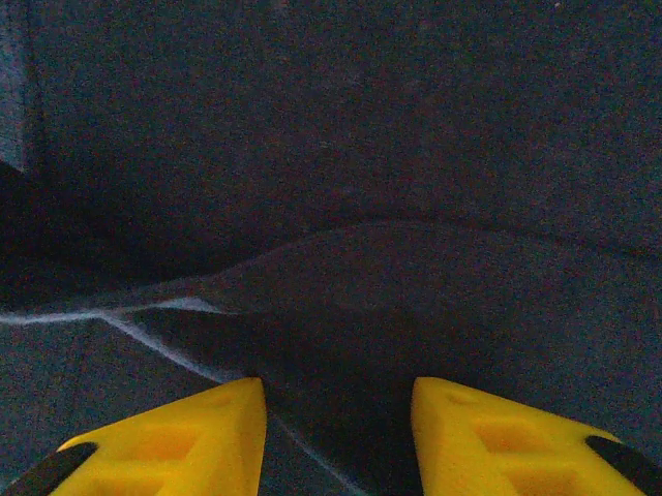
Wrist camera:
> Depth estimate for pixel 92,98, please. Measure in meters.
Estimated at 0.087 meters.
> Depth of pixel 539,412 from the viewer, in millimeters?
Roughly 71 millimeters from the viewpoint.
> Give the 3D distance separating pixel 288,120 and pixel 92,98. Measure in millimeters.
That's roughly 44 millimeters.
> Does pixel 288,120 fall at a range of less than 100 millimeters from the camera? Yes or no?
yes
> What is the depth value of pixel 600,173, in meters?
The depth is 0.074 meters.
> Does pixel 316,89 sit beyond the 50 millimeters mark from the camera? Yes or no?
yes
